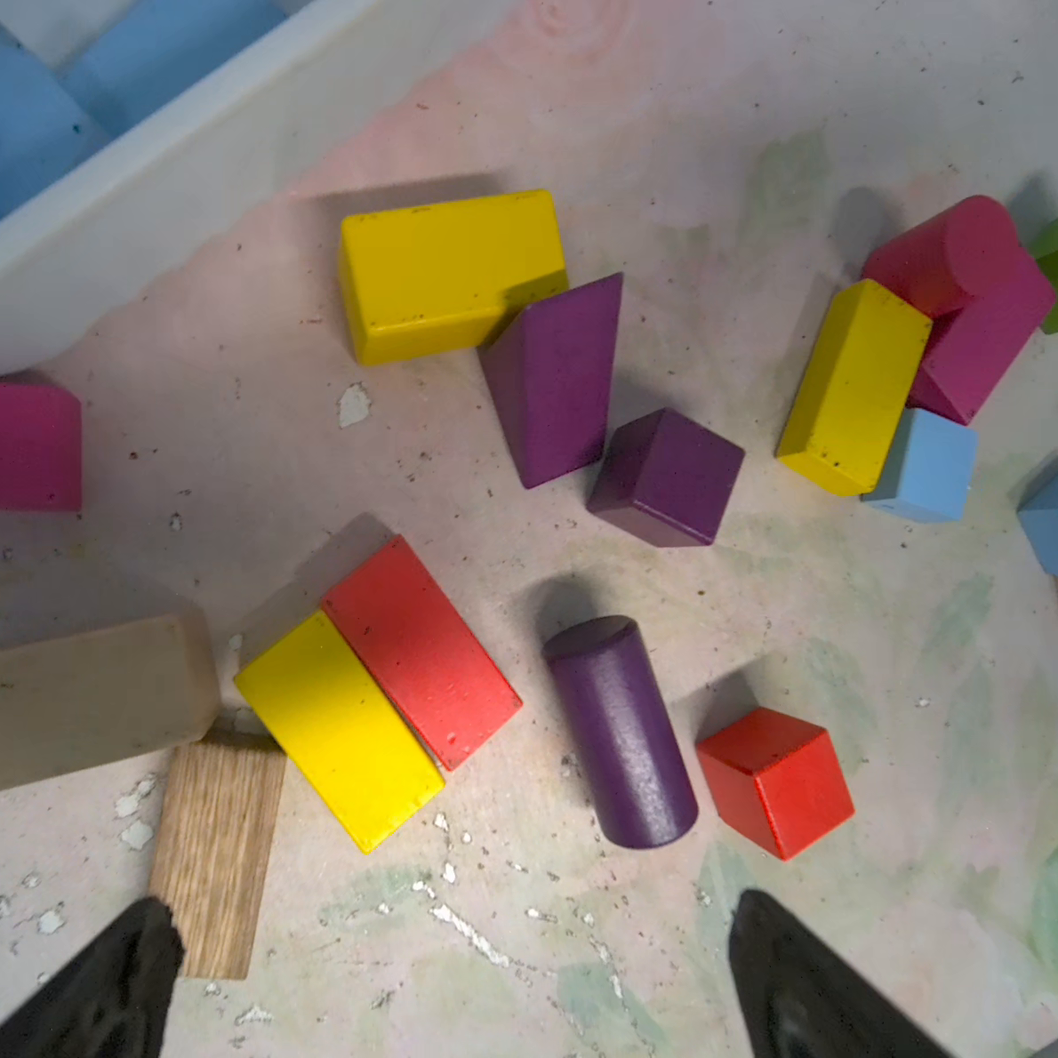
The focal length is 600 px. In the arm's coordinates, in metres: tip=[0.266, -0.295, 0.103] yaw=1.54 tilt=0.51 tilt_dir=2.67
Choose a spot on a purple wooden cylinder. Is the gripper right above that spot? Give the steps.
Purple wooden cylinder: at (621, 729)
Going straight down, the gripper lands at: (388, 753)
Error right in the picture ~ 0.064 m
Error up in the picture ~ 0.006 m
Picture right, in the arm's axes = (cos(yaw), sin(yaw)) = (cos(1.54), sin(1.54)) = (0.031, 1.000)
Picture up, in the arm's axes = (-sin(yaw), cos(yaw)) = (-1.000, 0.031)
Move = error right * picture right + error up * picture up = 0.064 * (0.031, 1.000) + 0.006 * (-1.000, 0.031) = (-0.004, 0.064) m
Goal = tip + move = (0.266, -0.295) + (-0.004, 0.064) = (0.262, -0.231) m
Distance to move = sqrt((-0.004)**2 + 0.064**2) = 0.064 m
Lined up (within 0.02 m)? 0.064 >= 0.02, so no
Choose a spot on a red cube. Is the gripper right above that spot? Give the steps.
Red cube: at (775, 780)
Going straight down, the gripper lands at: (388, 753)
Error right in the picture ~ 0.115 m
Error up in the picture ~ -0.011 m
Picture right, in the arm's axes = (cos(yaw), sin(yaw)) = (cos(1.54), sin(1.54)) = (0.031, 1.000)
Picture up, in the arm's axes = (-sin(yaw), cos(yaw)) = (-1.000, 0.031)
Move = error right * picture right + error up * picture up = 0.115 * (0.031, 1.000) + (-0.011) * (-1.000, 0.031) = (0.015, 0.115) m
Goal = tip + move = (0.266, -0.295) + (0.015, 0.115) = (0.281, -0.180) m
Distance to move = sqrt(0.015**2 + 0.115**2) = 0.116 m
Lined up (within 0.02 m)? 0.116 >= 0.02, so no
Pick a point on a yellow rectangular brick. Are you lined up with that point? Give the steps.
Yellow rectangular brick: at (851, 382)
Going straight down, the gripper lands at: (388, 753)
Error right in the picture ~ 0.153 m
Error up in the picture ~ 0.105 m
Picture right, in the arm's axes = (cos(yaw), sin(yaw)) = (cos(1.54), sin(1.54)) = (0.031, 1.000)
Picture up, in the arm's axes = (-sin(yaw), cos(yaw)) = (-1.000, 0.031)
Move = error right * picture right + error up * picture up = 0.153 * (0.031, 1.000) + 0.105 * (-1.000, 0.031) = (-0.100, 0.156) m
Goal = tip + move = (0.266, -0.295) + (-0.100, 0.156) = (0.166, -0.139) m
Distance to move = sqrt((-0.100)**2 + 0.156**2) = 0.185 m
Lined up (within 0.02 m)? 0.185 >= 0.02, so no
